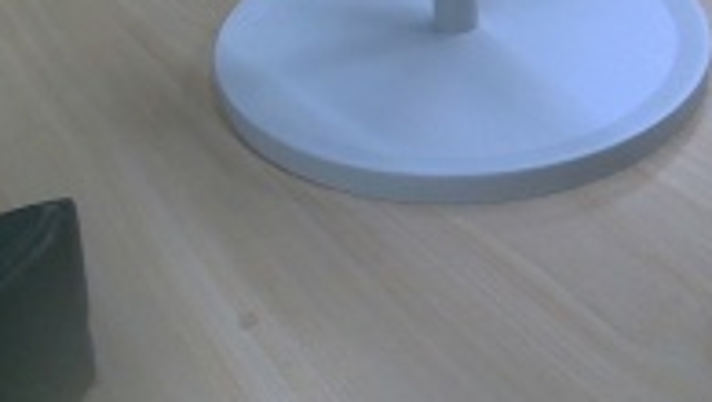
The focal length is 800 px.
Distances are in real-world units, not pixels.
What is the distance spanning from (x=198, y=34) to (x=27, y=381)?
31.7cm

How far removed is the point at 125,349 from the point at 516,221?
12.7 cm

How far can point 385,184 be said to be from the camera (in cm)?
27.0

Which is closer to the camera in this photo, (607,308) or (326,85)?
(607,308)

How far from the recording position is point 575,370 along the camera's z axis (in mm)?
213

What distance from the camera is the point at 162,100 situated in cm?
33.7

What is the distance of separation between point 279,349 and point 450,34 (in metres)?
0.164

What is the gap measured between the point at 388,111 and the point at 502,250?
0.075m

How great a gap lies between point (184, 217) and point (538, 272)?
4.79 inches

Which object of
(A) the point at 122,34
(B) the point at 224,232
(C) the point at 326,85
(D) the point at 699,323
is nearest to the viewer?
(D) the point at 699,323

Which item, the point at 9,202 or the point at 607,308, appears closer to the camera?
the point at 607,308

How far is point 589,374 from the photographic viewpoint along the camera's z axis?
0.211 m

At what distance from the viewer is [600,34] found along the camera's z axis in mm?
319

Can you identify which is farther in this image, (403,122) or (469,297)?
(403,122)

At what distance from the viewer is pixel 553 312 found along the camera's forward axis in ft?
0.751

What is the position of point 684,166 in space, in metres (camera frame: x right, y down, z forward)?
(0.114, -0.012, 0.270)

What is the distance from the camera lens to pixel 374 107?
29.7cm

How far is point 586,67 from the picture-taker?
30.2 centimetres

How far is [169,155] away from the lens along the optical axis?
0.306 metres

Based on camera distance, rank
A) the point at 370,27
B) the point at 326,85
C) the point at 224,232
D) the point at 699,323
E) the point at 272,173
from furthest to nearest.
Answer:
the point at 370,27 → the point at 326,85 → the point at 272,173 → the point at 224,232 → the point at 699,323

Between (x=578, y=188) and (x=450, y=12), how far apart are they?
10.2 centimetres

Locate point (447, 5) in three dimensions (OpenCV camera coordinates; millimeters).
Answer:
(38, -81, 326)

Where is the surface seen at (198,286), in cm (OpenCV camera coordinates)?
(-4.9, 2.7, 25.2)
